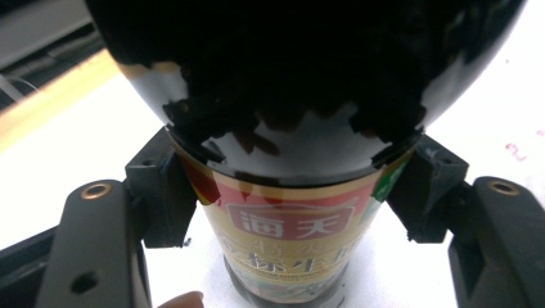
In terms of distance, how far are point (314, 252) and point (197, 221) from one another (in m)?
0.16

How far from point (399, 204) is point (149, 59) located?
0.09 metres

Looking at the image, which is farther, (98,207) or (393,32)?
(98,207)

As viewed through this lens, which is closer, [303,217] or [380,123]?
[380,123]

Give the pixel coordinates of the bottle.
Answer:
(290, 147)

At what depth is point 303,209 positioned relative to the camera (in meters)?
0.07

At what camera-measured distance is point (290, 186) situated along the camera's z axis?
0.06 m

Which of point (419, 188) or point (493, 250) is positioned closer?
point (493, 250)

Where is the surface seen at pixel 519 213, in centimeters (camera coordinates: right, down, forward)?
(5.9, 1.4, 6.6)

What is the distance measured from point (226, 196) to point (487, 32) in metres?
0.06

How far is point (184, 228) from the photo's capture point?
0.09 meters

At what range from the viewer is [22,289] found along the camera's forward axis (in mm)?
63

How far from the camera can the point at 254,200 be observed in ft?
0.22

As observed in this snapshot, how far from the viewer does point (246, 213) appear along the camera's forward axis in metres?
0.07

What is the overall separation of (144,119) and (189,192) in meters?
0.26

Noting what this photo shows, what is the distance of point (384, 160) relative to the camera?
0.06 m

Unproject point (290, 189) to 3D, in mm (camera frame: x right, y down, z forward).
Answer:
(4, 8, 64)

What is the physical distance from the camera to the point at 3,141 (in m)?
0.23
